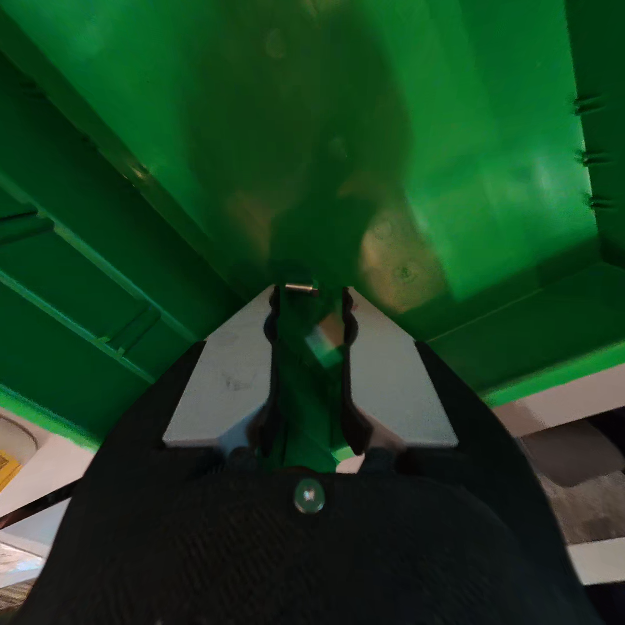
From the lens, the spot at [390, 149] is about 122 millimeters away.
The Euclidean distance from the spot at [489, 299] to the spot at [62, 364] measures 202 millimeters.
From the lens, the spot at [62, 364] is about 78 millimeters away.
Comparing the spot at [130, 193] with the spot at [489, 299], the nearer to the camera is the spot at [130, 193].
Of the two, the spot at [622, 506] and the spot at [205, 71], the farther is the spot at [622, 506].
